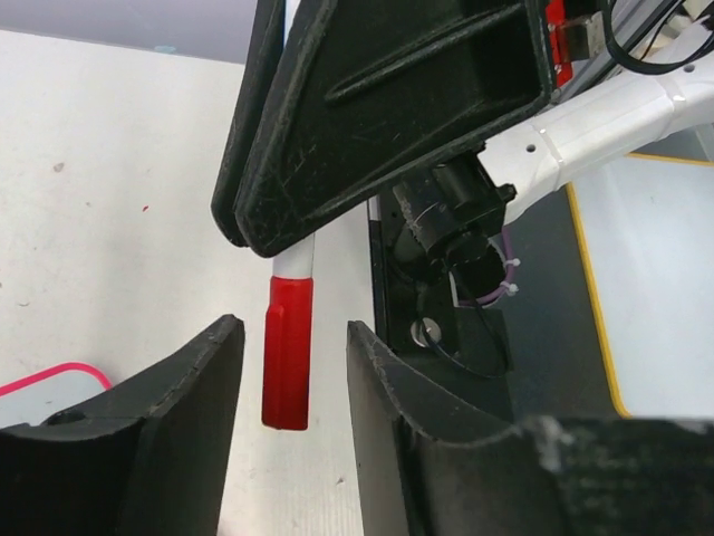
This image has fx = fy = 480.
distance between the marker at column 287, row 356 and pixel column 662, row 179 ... 27 inches
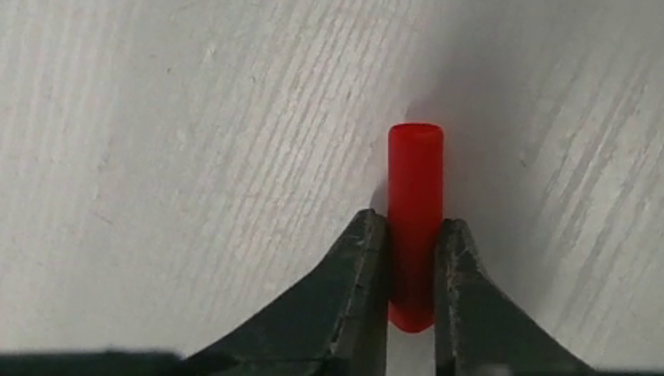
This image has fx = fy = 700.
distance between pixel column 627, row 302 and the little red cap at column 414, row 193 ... 2 inches
